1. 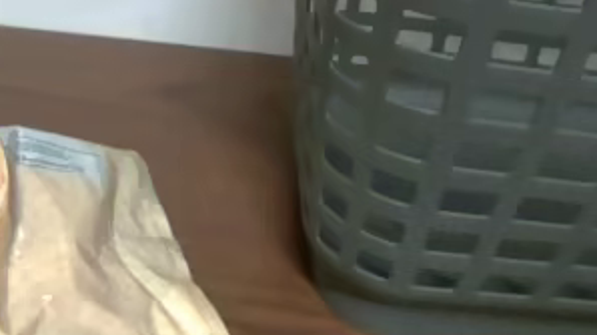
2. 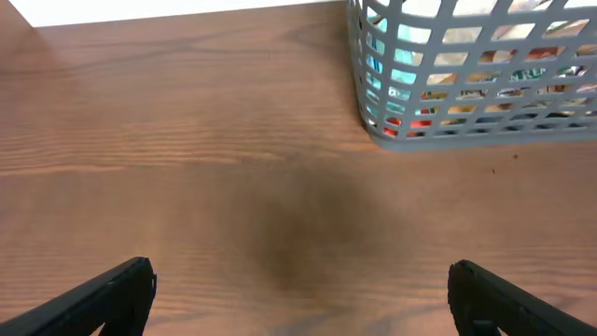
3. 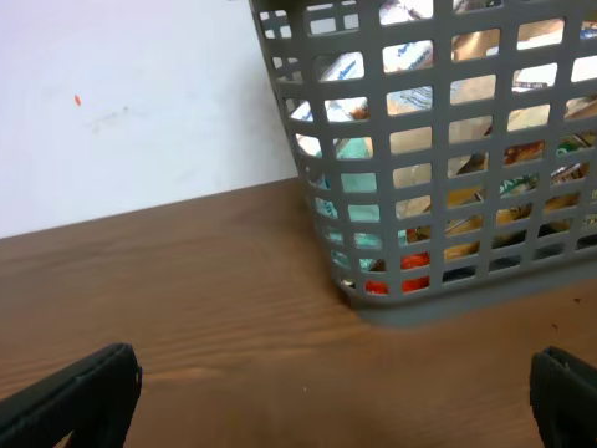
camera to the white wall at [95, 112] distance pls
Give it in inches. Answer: 22.5in
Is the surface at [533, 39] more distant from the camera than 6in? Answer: yes
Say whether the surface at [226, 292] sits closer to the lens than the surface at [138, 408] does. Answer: no
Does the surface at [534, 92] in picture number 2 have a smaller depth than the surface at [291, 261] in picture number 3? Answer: yes
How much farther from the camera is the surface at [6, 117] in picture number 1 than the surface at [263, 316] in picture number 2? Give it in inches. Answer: 6.3in
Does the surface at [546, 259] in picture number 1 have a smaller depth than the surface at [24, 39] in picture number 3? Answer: yes
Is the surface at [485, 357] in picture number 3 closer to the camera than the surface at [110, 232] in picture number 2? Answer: yes
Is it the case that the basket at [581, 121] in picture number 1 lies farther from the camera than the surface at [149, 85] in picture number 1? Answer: no
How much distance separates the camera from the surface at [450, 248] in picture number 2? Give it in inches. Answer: 12.9in
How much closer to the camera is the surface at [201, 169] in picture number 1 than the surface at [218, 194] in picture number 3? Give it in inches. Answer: 7.9in
